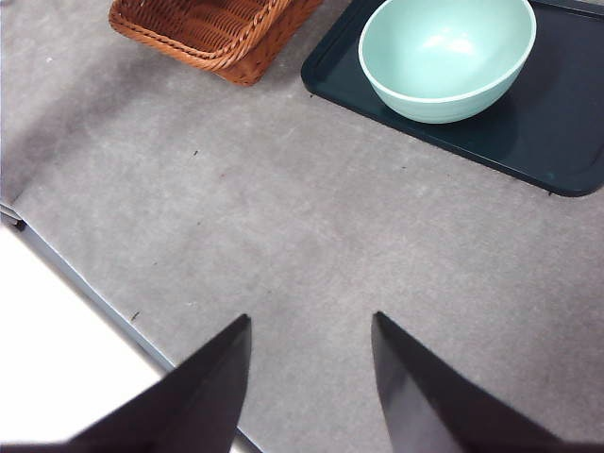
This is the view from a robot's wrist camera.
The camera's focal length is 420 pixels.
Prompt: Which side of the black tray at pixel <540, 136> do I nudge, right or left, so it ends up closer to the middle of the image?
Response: right

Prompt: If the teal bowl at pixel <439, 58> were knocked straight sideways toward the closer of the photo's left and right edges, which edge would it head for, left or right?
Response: right

